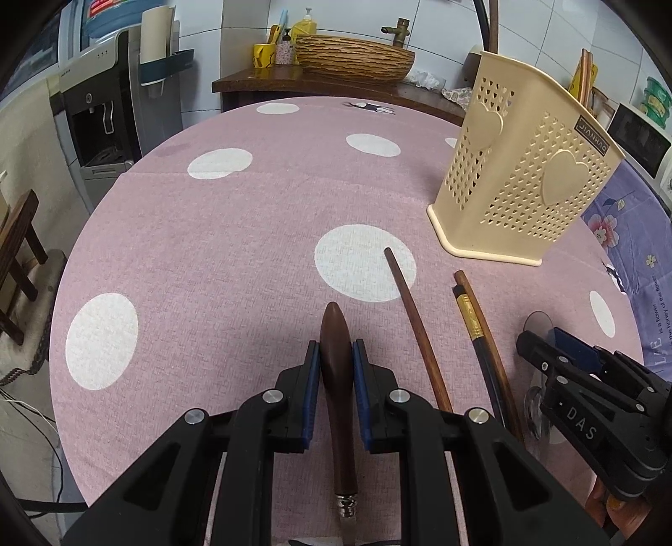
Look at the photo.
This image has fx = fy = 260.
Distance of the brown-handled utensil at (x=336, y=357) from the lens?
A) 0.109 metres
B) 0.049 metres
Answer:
A
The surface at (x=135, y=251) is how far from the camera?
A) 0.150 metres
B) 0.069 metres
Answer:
A
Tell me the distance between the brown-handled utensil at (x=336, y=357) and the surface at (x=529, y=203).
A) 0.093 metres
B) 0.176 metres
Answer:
B
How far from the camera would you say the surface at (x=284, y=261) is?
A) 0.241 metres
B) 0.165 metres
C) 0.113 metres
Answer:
B
